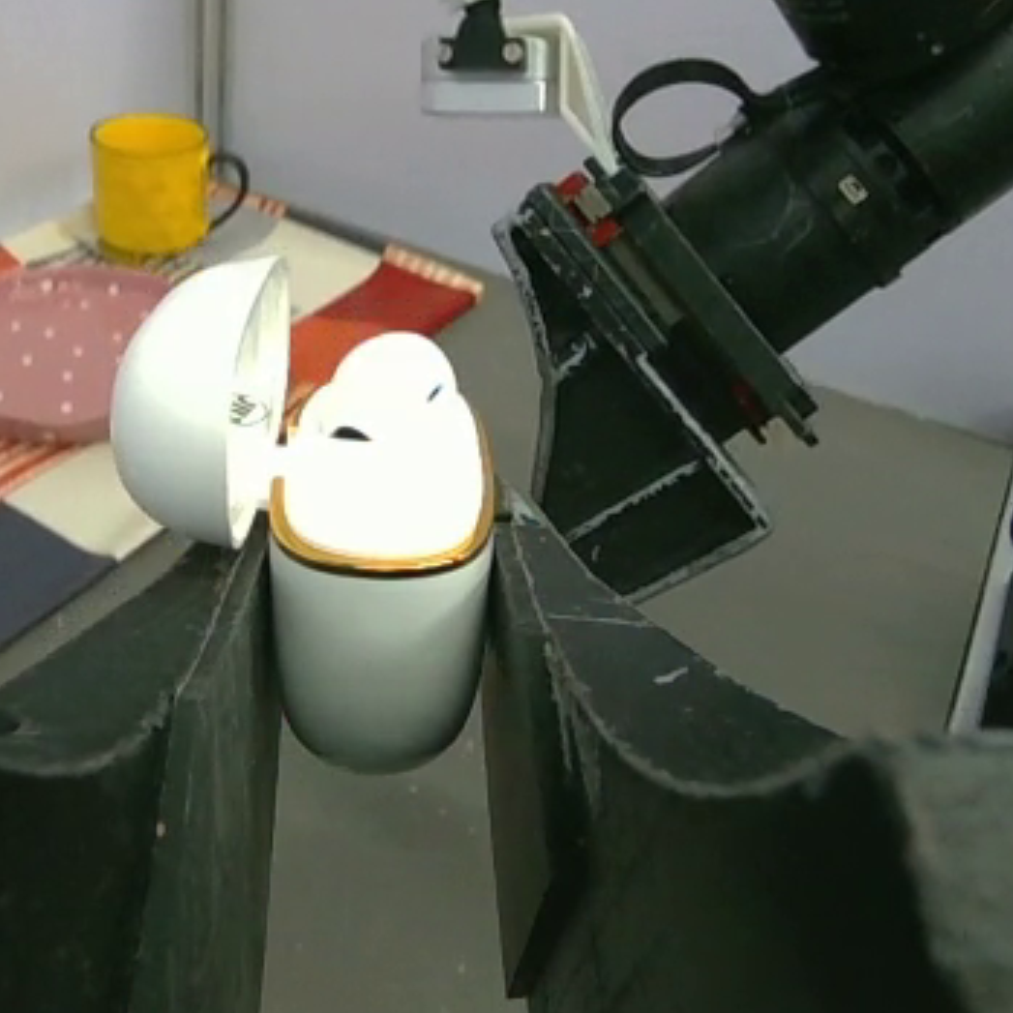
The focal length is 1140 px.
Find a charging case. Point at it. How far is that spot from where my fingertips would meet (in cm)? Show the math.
Where the fingertips would meet: pixel (382, 510), depth ≈ 14.9 cm
Charging case: pixel (375, 491), depth ≈ 11.1 cm
Ahead = object depth - fingertip depth = 11.1 - 14.9 = -3.8 cm
Right of the fingertips ≈ -0.1 cm
Down from the fingertips ≈ -0.7 cm
Distance = √(ahead² + right² + down²) = √((-3.8)² + (-0.1)² + (-0.7)²) = 3.9 cm
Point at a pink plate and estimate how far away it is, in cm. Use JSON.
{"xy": [15, 355], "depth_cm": 72.0}
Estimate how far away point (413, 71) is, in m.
0.940
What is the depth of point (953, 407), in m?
0.819
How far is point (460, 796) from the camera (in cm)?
47.5
